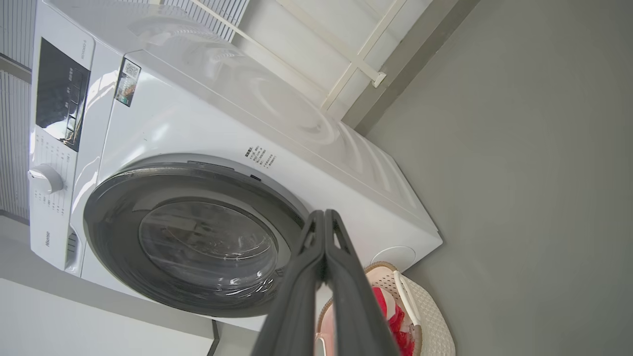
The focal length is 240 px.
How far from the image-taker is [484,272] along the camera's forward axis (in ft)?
1.477

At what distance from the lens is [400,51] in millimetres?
1096

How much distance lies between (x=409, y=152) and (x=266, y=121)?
57.2 centimetres

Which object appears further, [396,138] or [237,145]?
[396,138]

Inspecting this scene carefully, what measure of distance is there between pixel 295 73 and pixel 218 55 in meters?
0.672

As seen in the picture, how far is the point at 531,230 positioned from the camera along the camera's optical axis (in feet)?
1.356

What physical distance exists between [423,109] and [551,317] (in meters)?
0.709

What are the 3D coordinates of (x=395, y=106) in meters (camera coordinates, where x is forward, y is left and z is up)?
(1.064, -0.365, 0.313)

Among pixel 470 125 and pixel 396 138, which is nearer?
pixel 470 125

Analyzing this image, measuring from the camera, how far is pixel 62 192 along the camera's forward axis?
1.471 ft

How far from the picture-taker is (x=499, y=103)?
1.979ft

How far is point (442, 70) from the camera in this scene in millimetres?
886

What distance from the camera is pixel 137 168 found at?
37.7cm

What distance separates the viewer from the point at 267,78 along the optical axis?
62.3 cm

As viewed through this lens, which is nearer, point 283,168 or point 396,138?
point 283,168

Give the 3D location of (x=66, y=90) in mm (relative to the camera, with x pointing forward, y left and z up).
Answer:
(353, 373, 131)

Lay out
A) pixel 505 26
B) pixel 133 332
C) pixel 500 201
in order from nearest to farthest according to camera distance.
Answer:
pixel 500 201 → pixel 505 26 → pixel 133 332

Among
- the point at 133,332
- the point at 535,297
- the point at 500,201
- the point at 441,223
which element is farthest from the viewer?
the point at 133,332

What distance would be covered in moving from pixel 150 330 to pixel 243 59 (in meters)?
1.645

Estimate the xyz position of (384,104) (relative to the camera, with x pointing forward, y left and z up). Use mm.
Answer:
(1076, -318, 323)

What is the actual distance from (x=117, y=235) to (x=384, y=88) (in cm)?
104.5

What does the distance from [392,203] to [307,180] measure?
19.4 cm

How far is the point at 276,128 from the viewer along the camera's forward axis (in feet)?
1.430
